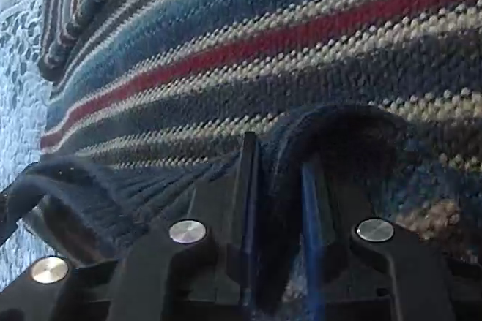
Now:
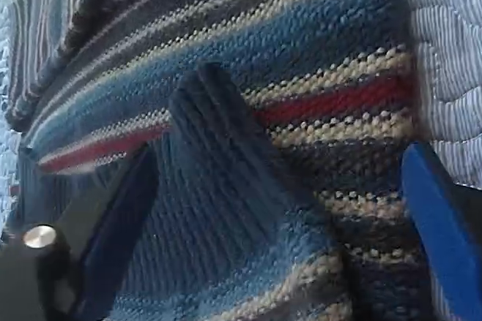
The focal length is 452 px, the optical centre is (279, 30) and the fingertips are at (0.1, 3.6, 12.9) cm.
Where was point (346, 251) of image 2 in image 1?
[459, 168]
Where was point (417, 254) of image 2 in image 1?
out of view
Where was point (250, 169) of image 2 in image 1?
[339, 79]
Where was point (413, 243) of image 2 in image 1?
out of view
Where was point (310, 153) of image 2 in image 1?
[415, 48]
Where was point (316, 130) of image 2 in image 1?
[421, 24]
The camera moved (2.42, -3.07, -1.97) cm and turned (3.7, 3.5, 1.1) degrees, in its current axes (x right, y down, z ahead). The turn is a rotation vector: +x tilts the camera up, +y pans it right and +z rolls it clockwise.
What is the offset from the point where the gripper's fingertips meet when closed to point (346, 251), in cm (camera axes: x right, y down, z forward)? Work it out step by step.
Match in image 1: (459, 168)
Lens distortion: too large to triangulate
Depth by eye: about 13.8 cm
Right of the camera: about 2.3 cm
Down from the camera: about 7.5 cm
Offset = (right, down, depth) - fingertips = (2.3, 7.5, 13.8) - (0.1, 3.6, 12.9) = (2.2, 3.9, 0.9) cm
Between the fingers? no
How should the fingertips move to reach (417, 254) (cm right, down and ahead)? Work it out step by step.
Match in image 1: out of view, so can't triangulate
Depth by eye: about 12.6 cm
Right of the camera: about 4.4 cm
Down from the camera: about 7.1 cm
Offset = (right, down, depth) - fingertips = (4.4, 7.1, 12.6) - (0.1, 3.6, 12.9) = (4.3, 3.5, -0.3) cm
Between the fingers? no
